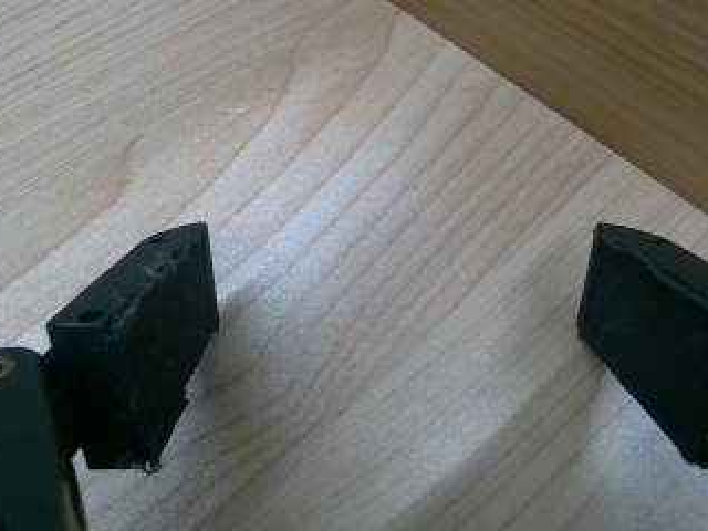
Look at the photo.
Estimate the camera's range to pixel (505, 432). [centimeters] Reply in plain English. The distance from the camera to pixel (505, 432) is 9.1 centimeters.
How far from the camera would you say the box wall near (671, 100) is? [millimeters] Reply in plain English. The estimated depth of the box wall near (671, 100) from the camera is 98 millimeters.
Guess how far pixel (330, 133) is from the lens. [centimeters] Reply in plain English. Looking through the camera, pixel (330, 133) is about 12.0 centimeters away.
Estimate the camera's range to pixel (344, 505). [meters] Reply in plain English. Pixel (344, 505) sits 0.086 meters from the camera.
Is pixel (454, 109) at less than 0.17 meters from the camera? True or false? true
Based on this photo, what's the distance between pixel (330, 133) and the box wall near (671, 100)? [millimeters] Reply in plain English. Pixel (330, 133) and the box wall near (671, 100) are 76 millimeters apart.
